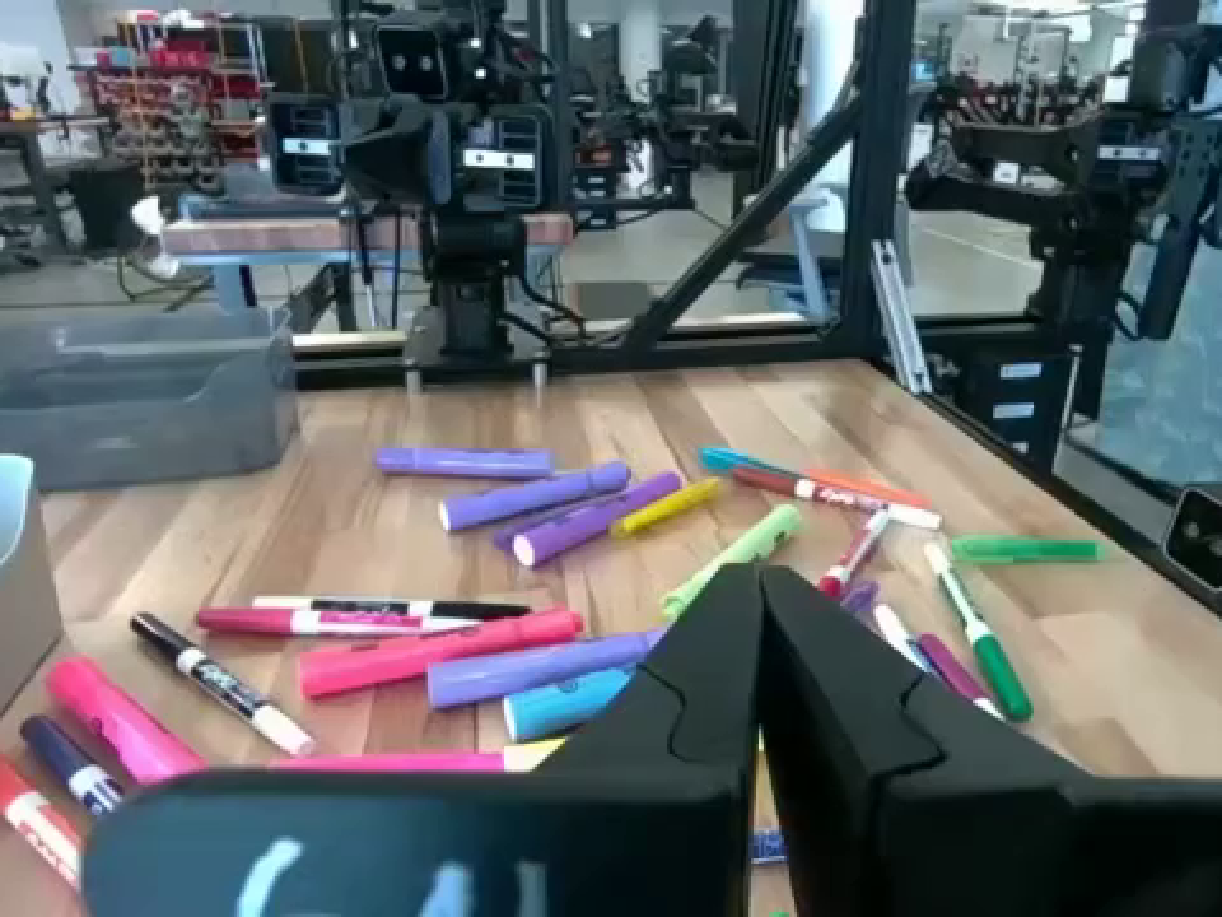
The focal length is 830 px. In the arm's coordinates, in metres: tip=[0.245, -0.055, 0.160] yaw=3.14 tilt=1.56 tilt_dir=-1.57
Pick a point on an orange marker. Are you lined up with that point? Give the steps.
Orange marker: pixel (16, 801)
Where the gripper would land if it went straight down: below the picture
Offset right in the picture ≈ -0.247 m
Offset up in the picture ≈ 0.130 m
Picture right, in the arm's axes = (cos(yaw), sin(yaw)) = (cos(3.14), sin(3.14)) = (-1.000, 0.002)
Picture up, in the arm's axes = (-sin(yaw), cos(yaw)) = (-0.002, -1.000)
Move = offset right * picture right + offset up * picture up = -0.247 * (-1.000, 0.002) + 0.130 * (-0.002, -1.000) = (0.247, -0.130) m
New position = tip + move = (0.245, -0.055) + (0.247, -0.130) = (0.492, -0.185) m
Distance to move = sqrt(0.247^2 + (-0.130)^2) = 0.279 m
Lined up (within 0.02 m)? 0.279 >= 0.02, so no
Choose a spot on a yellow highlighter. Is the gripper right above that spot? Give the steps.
Yellow highlighter: pixel (673, 505)
Where the gripper would land if it went straight down: below the picture
Offset right in the picture ≈ -0.023 m
Offset up in the picture ≈ 0.362 m
Picture right, in the arm's axes = (cos(yaw), sin(yaw)) = (cos(3.14), sin(3.14)) = (-1.000, 0.002)
Picture up, in the arm's axes = (-sin(yaw), cos(yaw)) = (-0.002, -1.000)
Move = offset right * picture right + offset up * picture up = -0.023 * (-1.000, 0.002) + 0.362 * (-0.002, -1.000) = (0.022, -0.362) m
New position = tip + move = (0.245, -0.055) + (0.022, -0.362) = (0.267, -0.417) m
Distance to move = sqrt(0.022^2 + (-0.362)^2) = 0.363 m
Lined up (within 0.02 m)? 0.363 >= 0.02, so no
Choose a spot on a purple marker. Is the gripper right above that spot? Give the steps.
Purple marker: pixel (581, 523)
Where the gripper would land if it went straight down: below the picture
Offset right in the picture ≈ -0.074 m
Offset up in the picture ≈ 0.328 m
Picture right, in the arm's axes = (cos(yaw), sin(yaw)) = (cos(3.14), sin(3.14)) = (-1.000, 0.002)
Picture up, in the arm's axes = (-sin(yaw), cos(yaw)) = (-0.002, -1.000)
Move = offset right * picture right + offset up * picture up = -0.074 * (-1.000, 0.002) + 0.328 * (-0.002, -1.000) = (0.073, -0.328) m
New position = tip + move = (0.245, -0.055) + (0.073, -0.328) = (0.318, -0.383) m
Distance to move = sqrt(0.073^2 + (-0.328)^2) = 0.336 m
Lined up (within 0.02 m)? 0.336 >= 0.02, so no
